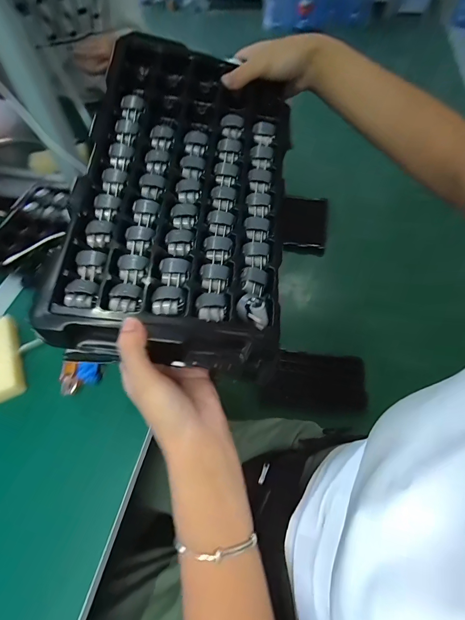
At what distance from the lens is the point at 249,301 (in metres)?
0.28

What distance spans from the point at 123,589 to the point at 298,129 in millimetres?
1356

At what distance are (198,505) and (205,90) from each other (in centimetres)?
42.3

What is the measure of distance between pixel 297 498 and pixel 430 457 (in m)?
0.27

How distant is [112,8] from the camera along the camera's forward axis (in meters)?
0.85

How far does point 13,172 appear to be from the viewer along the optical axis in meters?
0.73

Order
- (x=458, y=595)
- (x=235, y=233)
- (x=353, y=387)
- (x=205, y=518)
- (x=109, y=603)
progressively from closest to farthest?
(x=458, y=595), (x=205, y=518), (x=235, y=233), (x=109, y=603), (x=353, y=387)

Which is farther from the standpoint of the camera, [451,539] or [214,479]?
[214,479]

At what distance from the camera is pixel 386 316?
1.54 meters

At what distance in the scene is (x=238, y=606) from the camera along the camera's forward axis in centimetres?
26.7

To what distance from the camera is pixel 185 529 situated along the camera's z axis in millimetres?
246

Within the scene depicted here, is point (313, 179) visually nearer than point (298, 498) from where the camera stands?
No

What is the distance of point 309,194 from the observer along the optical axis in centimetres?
164.9

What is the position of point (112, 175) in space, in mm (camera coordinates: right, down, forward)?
(-121, -135, 329)

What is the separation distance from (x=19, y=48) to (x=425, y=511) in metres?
0.72

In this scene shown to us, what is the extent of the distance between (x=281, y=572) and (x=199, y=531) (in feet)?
0.78

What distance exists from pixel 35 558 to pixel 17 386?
1.472 feet

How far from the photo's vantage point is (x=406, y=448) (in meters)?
0.26

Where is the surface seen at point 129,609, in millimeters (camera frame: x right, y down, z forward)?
(-143, 416, 453)

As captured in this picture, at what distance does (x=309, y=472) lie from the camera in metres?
0.47

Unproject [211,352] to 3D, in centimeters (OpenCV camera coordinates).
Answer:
(-1.9, 3.7, 28.6)

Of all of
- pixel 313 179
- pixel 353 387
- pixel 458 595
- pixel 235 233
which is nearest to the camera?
pixel 458 595

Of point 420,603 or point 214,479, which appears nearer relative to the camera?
point 420,603
